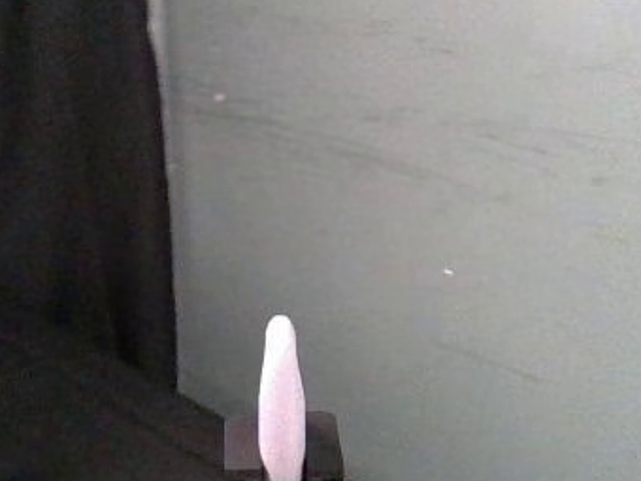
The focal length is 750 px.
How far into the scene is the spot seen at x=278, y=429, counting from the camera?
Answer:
Approx. 152 millimetres
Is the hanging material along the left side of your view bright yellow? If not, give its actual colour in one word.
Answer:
Black
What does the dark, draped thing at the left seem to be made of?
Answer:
Fabric or cloth
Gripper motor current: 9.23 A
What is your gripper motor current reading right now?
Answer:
My gripper motor current reads 9.23 A.
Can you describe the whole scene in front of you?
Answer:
Most of the view is a plain grey surface with faint dark scuffs and a couple of small pale specks. Dark material fills the left side and the lower left corner. A pale, slender piece with a rounded tip sticks up from the bottom edge in front of a small dark block, and is probably part of the gripper.
